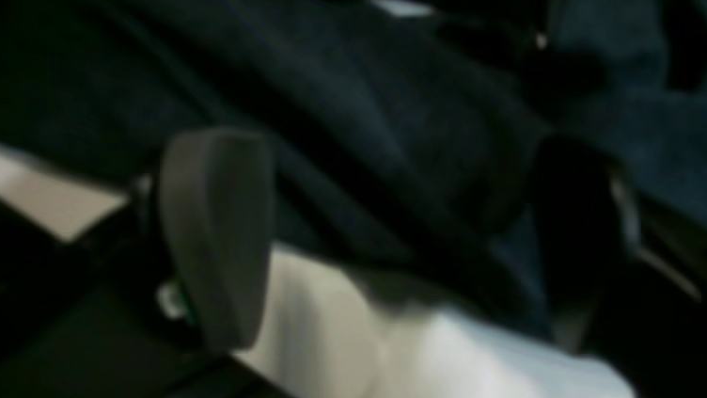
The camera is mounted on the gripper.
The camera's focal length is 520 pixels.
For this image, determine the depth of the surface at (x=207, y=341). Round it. 3 in
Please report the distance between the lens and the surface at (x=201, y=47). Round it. 6 in
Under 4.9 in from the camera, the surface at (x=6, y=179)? no
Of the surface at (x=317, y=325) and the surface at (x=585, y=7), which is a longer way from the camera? the surface at (x=317, y=325)
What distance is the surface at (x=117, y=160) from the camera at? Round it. 6 in
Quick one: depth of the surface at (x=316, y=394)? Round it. 6 in
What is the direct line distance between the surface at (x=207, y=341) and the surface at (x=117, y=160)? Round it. 3 in
